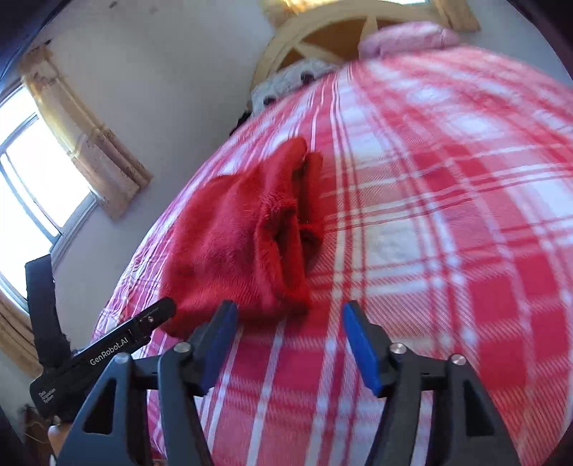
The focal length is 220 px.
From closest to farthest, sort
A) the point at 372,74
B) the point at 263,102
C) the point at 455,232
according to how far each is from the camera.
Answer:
1. the point at 455,232
2. the point at 372,74
3. the point at 263,102

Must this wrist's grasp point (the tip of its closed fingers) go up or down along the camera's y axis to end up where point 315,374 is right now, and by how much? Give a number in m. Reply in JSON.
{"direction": "down", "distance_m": 0.045}

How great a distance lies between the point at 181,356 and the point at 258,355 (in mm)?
96

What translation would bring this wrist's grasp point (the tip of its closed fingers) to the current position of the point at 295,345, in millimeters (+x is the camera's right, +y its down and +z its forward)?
(4, 33, 16)

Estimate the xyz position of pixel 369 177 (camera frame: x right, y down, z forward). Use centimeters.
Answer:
(9.2, -7.9, 23.0)

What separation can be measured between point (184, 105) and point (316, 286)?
2.153 m

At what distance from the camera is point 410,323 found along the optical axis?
11.5 centimetres

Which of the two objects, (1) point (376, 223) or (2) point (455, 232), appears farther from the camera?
(1) point (376, 223)

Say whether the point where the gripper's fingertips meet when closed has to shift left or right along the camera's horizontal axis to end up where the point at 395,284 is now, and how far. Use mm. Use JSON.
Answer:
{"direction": "right", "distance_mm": 73}

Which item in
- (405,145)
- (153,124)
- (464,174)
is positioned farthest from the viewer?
(153,124)

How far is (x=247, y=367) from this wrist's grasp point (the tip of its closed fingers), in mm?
69

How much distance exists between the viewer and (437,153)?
0.196 metres

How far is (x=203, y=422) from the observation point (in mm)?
130

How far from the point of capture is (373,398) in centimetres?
9.7

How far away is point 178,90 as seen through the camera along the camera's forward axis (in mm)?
1484

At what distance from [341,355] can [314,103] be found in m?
0.729

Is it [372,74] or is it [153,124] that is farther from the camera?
[153,124]

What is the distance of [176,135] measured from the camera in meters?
1.490

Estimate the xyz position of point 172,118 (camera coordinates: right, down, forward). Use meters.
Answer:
(-0.999, -1.093, 1.450)

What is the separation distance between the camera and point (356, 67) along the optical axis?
840 millimetres

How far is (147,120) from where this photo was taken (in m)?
1.250

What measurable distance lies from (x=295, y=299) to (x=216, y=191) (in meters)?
0.205

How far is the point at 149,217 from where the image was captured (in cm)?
128.4

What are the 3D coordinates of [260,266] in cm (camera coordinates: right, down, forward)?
(-1.9, 1.4, 14.9)

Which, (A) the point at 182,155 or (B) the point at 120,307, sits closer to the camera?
(B) the point at 120,307

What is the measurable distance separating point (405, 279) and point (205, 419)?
0.636ft

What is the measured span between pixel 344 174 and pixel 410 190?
93 mm
